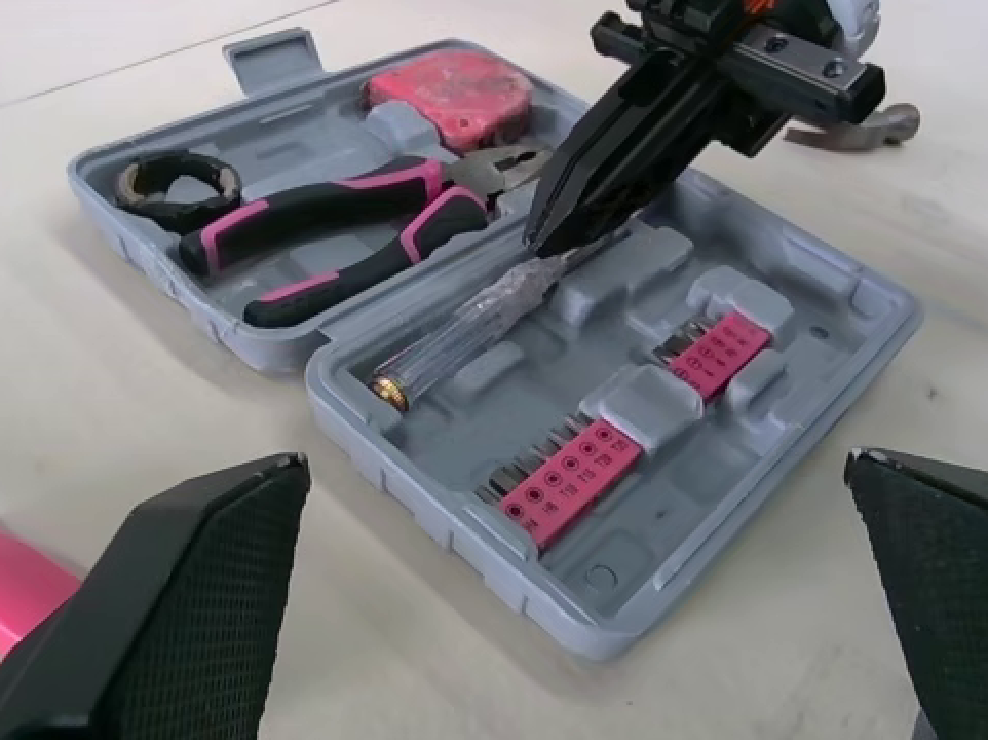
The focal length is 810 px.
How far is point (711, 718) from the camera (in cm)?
19.7
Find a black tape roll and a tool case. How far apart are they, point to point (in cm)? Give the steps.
Black tape roll: pixel (153, 173), depth ≈ 28.7 cm
Tool case: pixel (705, 255), depth ≈ 31.3 cm
Offset in the image plane ≈ 20.5 cm
Depth offset = 31.3 - 28.7 = 2.6 cm
Total distance = √(offset in the image plane² + depth offset²) = √(20.5² + 2.6²) = 20.7 cm
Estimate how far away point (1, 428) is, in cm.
22.4
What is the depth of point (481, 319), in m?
0.26
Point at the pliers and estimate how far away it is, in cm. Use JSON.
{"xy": [452, 196], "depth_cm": 29.2}
